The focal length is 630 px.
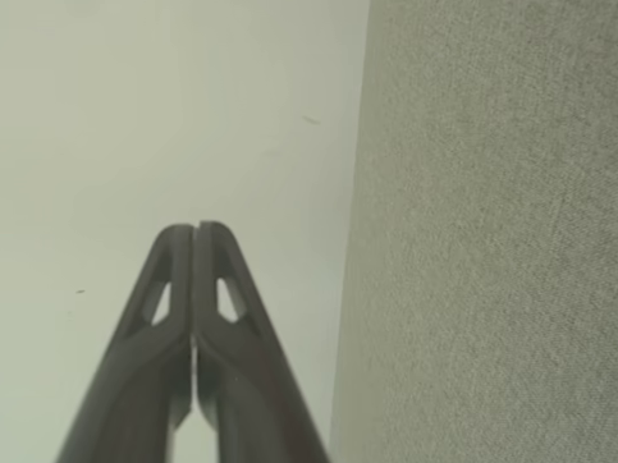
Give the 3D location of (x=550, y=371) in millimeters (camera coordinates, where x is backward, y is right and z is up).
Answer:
(-237, 85, -50)

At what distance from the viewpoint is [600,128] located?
209mm

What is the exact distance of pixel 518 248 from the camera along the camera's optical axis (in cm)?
25.5

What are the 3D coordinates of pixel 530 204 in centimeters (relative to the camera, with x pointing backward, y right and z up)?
(-24.6, 8.1, 1.0)

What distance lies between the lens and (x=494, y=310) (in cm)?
27.3

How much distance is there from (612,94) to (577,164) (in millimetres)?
26

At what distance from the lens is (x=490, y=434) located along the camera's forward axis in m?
0.28

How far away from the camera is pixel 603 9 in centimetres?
20.6

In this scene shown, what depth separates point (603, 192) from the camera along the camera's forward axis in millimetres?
209

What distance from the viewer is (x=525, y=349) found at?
0.25 meters

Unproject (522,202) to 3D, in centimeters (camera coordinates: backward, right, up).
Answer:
(-25.1, 8.0, 1.1)

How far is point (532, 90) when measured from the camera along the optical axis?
242 mm

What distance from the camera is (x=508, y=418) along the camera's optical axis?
26.4cm
